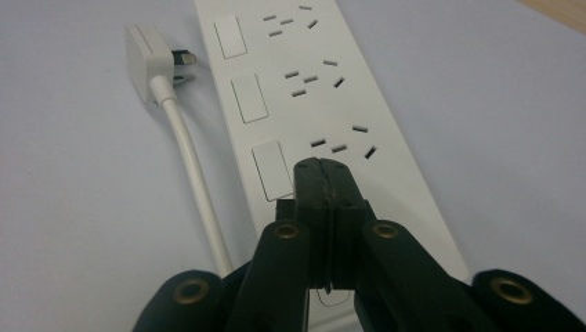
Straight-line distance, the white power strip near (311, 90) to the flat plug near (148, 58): 9.1 centimeters.
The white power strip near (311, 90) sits 16.5 centimeters from the camera.
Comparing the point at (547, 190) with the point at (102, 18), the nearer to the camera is the point at (547, 190).
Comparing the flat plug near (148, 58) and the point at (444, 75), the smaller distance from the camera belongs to the flat plug near (148, 58).
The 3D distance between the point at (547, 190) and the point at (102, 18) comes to 31.6 centimeters.
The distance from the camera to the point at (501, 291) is 5.7 centimeters.
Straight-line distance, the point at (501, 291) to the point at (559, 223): 14.3 centimeters.
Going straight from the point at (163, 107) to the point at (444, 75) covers 17.5 centimeters.
